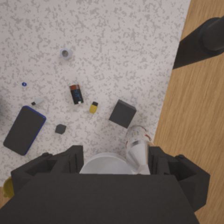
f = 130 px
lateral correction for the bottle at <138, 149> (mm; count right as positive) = +33
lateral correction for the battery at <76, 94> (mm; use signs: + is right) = -122
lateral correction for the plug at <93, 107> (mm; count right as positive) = -82
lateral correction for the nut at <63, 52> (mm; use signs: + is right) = -154
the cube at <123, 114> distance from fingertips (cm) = 20.4
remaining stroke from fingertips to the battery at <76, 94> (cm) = 22.9
